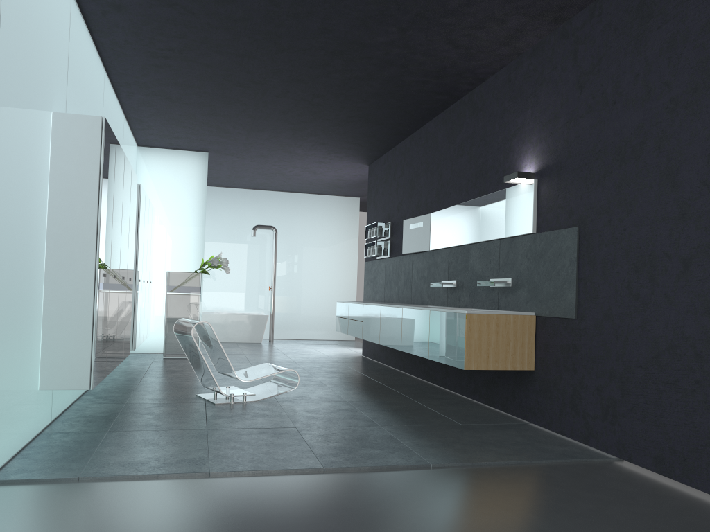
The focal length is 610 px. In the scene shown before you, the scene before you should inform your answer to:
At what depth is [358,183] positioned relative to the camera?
46.6 ft

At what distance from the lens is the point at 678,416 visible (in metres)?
4.17

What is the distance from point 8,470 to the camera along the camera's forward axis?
3.92 m

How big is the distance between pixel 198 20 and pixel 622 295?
4587mm

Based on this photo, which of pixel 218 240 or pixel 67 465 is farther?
pixel 218 240

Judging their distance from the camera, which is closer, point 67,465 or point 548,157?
point 67,465

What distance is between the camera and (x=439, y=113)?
865 centimetres

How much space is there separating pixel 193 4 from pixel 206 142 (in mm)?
5322

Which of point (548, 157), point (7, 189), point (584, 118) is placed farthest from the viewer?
point (548, 157)

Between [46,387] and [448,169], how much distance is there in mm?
5553

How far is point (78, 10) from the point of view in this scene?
574cm

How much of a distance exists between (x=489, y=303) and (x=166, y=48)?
4.50m

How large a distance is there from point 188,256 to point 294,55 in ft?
18.6

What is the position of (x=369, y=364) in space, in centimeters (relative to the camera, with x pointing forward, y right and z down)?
(1064, 26, 148)

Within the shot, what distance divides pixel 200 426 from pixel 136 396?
171 cm

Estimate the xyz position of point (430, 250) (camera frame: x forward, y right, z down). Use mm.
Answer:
(8697, 1074, -410)

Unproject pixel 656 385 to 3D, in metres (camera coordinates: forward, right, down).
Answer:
(4.39, 2.15, 0.76)

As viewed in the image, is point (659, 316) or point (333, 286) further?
point (333, 286)

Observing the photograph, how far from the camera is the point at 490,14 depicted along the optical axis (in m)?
5.58

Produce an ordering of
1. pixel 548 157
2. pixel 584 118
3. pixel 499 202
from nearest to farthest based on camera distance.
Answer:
pixel 584 118 < pixel 548 157 < pixel 499 202

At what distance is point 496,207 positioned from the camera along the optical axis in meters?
6.80

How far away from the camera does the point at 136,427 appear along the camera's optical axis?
5.26 metres

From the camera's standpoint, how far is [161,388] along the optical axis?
7.35 m
